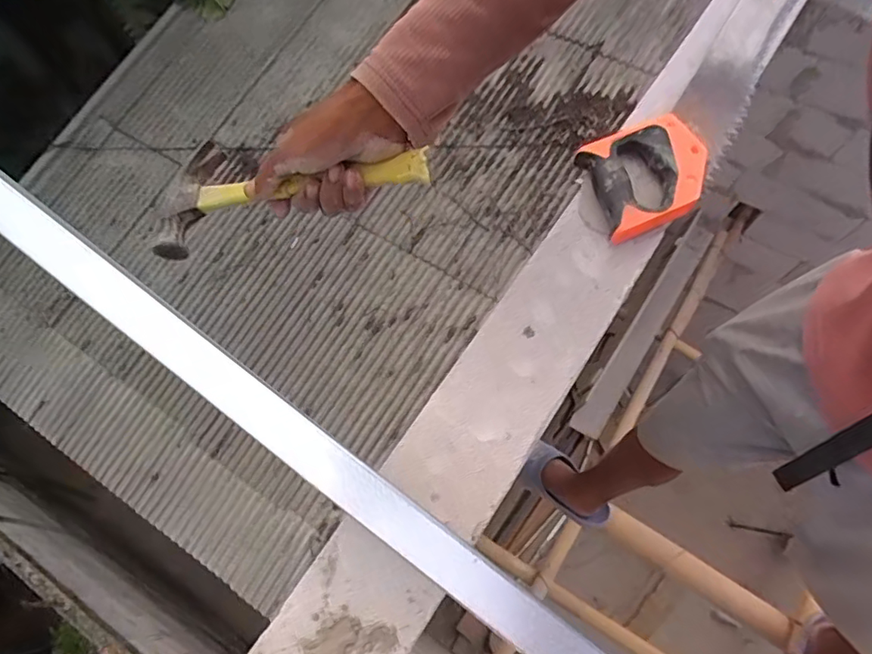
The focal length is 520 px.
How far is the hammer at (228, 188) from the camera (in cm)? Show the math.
Edges: (155, 236), (427, 151)
Real span across the line of sight ~ 25.4 cm
Span in pixels = sqrt((427 - 155)**2 + (236 - 151)**2) = 285 px
Depth = focal length * real span / span in pixels = 520 * 25.4 / 285 = 46.3 cm
